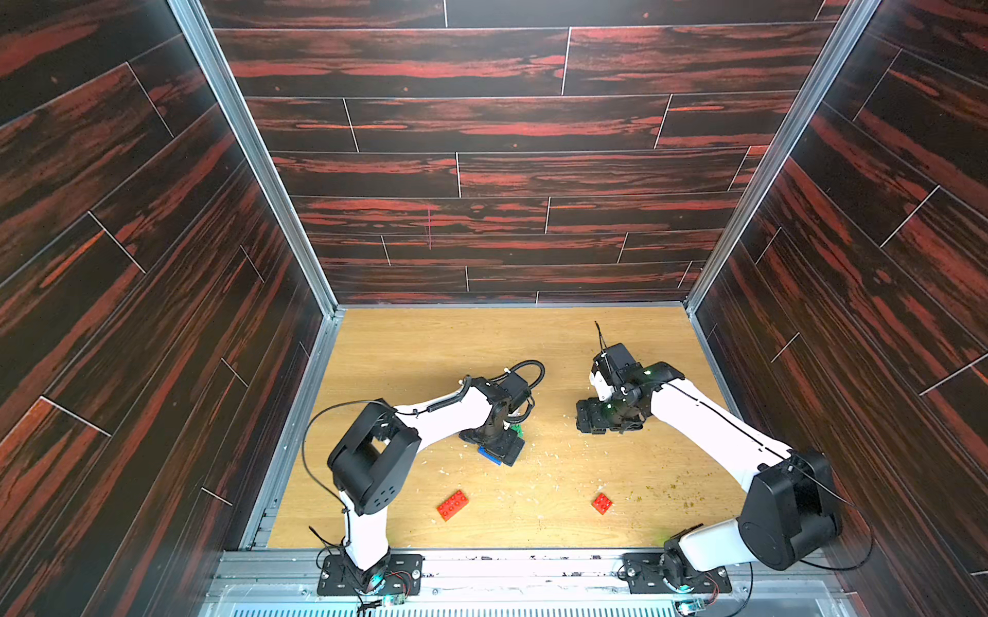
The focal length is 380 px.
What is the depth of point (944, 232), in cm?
55.4
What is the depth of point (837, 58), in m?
0.719
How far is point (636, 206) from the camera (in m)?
0.976
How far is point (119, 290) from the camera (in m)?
0.562
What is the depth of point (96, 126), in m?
0.538
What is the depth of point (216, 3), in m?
0.681
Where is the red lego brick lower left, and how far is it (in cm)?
(455, 504), 82.9 cm
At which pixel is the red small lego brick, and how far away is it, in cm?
(602, 504), 82.6 cm
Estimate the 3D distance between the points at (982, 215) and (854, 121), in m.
0.301
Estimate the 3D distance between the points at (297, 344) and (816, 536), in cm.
116.1
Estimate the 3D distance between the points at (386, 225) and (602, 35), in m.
0.630
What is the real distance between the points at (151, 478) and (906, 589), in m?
1.251
